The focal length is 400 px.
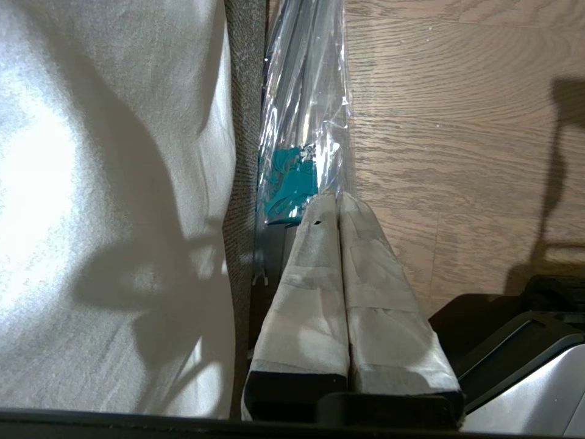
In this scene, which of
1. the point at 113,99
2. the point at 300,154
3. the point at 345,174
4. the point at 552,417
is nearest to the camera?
the point at 113,99

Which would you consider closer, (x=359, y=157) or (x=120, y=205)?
(x=120, y=205)

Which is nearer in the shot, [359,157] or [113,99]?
[113,99]

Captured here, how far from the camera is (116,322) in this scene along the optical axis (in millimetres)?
151

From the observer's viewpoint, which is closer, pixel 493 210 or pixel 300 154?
pixel 300 154

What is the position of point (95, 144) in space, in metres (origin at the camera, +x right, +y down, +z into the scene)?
(-0.064, -0.024, 0.129)

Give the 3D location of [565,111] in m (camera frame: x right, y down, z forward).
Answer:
(0.381, -0.151, 0.544)

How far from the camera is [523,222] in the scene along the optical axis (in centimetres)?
56.5

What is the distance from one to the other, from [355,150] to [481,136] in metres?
0.178

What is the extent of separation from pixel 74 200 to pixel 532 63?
2.012ft

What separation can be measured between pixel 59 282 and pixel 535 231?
0.615m

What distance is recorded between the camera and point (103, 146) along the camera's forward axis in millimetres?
134

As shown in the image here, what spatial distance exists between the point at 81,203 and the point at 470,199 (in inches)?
21.47

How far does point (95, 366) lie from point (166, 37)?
13.2 centimetres

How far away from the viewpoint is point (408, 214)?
572 mm

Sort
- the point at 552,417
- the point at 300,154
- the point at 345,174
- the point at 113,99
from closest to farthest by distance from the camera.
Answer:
the point at 113,99
the point at 552,417
the point at 300,154
the point at 345,174

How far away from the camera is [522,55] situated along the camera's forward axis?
0.538 m

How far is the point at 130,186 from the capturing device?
14.7cm

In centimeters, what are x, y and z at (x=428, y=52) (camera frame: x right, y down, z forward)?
(18.8, -23.1, 54.4)

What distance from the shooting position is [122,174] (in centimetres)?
14.2

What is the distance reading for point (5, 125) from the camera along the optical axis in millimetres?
103

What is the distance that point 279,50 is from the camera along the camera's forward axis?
1.709 feet

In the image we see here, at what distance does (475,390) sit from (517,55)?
0.445 metres
